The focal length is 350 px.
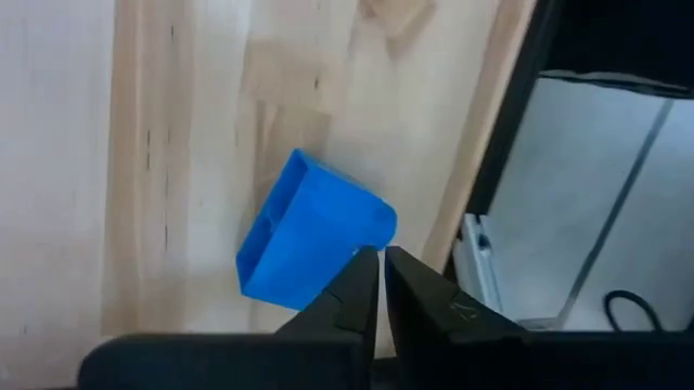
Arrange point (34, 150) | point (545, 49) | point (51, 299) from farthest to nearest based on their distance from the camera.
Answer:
point (545, 49)
point (51, 299)
point (34, 150)

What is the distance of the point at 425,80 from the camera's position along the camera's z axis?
0.176 m

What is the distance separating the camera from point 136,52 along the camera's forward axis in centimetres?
13.0

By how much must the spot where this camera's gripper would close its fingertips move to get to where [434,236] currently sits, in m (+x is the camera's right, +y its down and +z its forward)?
(0.042, 0.005, 0.106)

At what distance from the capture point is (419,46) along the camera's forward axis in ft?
0.552

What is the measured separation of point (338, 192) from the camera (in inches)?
5.86

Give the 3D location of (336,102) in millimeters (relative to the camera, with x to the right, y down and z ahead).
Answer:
(-6, -45, 164)

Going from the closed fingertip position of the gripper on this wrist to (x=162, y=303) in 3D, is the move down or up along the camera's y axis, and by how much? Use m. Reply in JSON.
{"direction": "down", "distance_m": 0.032}

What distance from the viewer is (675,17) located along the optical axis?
0.205m

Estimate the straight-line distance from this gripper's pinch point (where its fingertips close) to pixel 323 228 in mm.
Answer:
46

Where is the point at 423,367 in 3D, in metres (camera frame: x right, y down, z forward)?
(0.014, 0.033, 0.067)

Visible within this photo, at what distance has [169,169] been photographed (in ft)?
0.487

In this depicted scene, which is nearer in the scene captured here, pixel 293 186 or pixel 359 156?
pixel 293 186

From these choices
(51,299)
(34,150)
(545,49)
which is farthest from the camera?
(545,49)

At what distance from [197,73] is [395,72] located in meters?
0.088

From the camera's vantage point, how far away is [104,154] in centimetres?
13.8

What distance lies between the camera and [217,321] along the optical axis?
183 millimetres

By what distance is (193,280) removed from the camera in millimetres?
170

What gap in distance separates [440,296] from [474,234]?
15.8cm

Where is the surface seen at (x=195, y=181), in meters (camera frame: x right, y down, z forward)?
(-0.068, -0.007, 0.154)

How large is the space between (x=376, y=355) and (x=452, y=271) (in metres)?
0.075

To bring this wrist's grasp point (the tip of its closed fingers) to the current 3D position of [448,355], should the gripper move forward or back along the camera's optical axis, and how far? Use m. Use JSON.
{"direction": "back", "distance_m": 0.055}

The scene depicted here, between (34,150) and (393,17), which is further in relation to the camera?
(393,17)

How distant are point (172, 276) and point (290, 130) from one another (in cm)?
8.9

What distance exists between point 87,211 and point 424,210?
0.164 m

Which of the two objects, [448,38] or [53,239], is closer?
[53,239]

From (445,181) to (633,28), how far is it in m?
0.142
